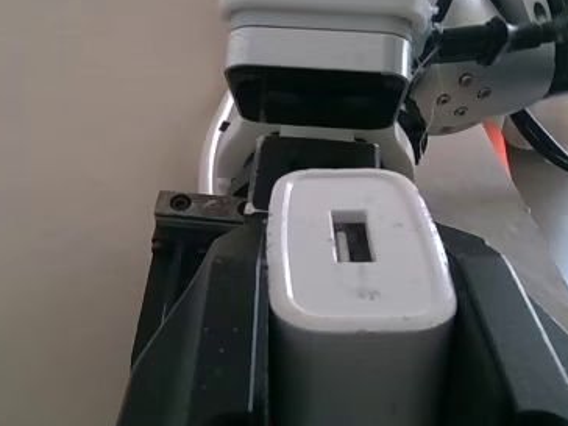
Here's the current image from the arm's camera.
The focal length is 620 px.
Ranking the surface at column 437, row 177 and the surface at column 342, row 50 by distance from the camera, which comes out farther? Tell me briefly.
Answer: The surface at column 437, row 177 is the farther one.
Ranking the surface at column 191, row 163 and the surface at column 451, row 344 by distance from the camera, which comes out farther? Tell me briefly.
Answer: The surface at column 191, row 163 is the farther one.
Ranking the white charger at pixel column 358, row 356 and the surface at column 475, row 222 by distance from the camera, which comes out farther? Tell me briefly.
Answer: The surface at column 475, row 222 is the farther one.
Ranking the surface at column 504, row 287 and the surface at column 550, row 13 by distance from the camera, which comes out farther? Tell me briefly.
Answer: The surface at column 550, row 13 is the farther one.
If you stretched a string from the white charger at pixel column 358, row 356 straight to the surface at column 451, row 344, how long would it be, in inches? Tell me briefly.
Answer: approx 0.5in
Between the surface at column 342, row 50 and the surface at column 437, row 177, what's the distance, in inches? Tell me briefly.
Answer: About 8.1in.
